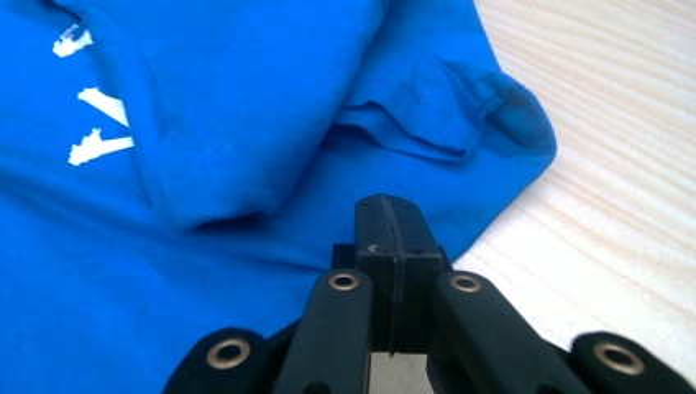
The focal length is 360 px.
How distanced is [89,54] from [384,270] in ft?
0.482

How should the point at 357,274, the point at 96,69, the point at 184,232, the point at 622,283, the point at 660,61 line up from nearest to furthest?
1. the point at 357,274
2. the point at 184,232
3. the point at 622,283
4. the point at 96,69
5. the point at 660,61

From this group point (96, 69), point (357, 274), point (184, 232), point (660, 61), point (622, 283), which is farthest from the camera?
point (660, 61)

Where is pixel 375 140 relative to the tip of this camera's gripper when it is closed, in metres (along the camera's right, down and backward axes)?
(0.000, -0.025, -0.005)

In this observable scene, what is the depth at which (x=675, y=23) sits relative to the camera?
18.3cm

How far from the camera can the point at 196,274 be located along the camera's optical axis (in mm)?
87

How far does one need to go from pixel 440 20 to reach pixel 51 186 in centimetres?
16.3

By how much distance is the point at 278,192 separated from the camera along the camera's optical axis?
0.310ft

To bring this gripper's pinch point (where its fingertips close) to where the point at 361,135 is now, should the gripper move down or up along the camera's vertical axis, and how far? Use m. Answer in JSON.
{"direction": "up", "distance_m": 0.027}

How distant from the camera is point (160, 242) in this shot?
9.0cm

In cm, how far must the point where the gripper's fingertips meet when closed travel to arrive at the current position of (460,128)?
4.3

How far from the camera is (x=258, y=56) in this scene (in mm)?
105

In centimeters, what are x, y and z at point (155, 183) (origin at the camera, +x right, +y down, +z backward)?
(-5.1, -0.4, -9.5)

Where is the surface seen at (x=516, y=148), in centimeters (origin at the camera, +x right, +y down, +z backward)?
(5.7, -1.6, -12.1)

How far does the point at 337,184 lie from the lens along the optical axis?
10.5 cm

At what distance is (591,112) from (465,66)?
6.0 centimetres

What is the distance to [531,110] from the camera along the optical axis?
0.399 ft

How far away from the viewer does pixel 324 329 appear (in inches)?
2.23

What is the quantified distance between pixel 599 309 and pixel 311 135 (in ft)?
0.331

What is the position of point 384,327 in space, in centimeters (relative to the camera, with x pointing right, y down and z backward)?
(0.8, 2.8, -7.6)

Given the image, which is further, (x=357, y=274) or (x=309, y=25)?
(x=309, y=25)

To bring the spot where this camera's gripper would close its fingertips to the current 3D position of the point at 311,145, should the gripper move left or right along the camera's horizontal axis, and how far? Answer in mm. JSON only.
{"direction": "left", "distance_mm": 19}

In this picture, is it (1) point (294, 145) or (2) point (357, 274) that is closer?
(2) point (357, 274)

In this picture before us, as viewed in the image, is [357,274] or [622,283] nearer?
[357,274]

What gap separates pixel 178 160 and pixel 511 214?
0.329 ft

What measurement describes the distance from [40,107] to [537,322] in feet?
0.578

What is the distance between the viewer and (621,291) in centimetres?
11.1
